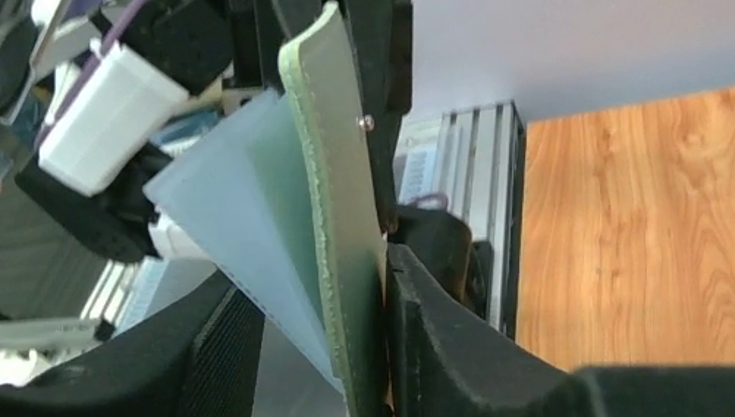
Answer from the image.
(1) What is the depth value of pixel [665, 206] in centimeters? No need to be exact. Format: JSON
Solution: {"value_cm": 59}
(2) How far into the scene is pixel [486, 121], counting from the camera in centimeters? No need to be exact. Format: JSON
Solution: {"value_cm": 77}
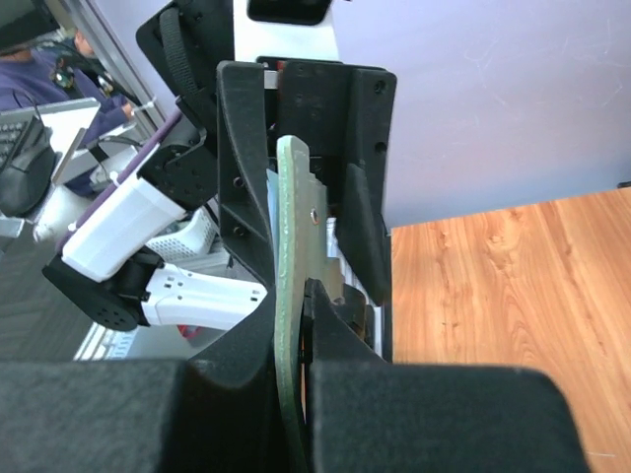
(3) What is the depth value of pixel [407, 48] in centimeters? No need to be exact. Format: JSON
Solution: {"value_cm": 58}
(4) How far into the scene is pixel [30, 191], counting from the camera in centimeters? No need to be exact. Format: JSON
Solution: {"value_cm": 48}
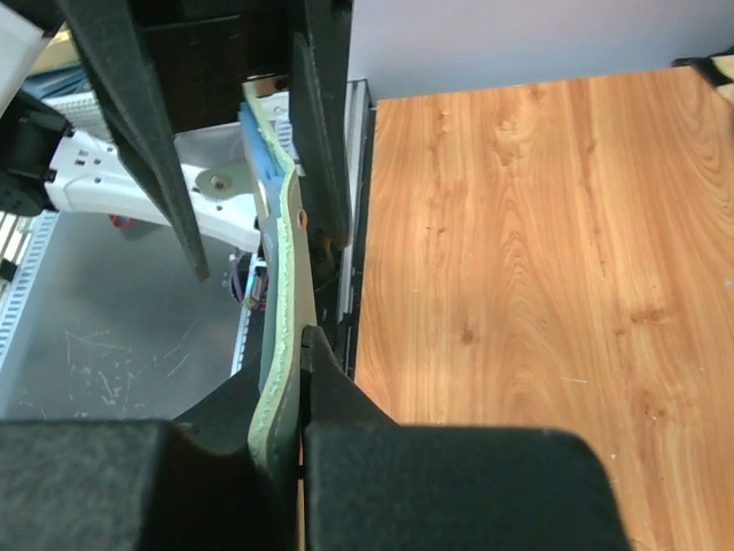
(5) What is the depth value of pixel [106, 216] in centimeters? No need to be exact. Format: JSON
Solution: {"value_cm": 69}
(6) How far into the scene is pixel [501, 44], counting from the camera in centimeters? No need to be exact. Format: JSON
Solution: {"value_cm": 64}
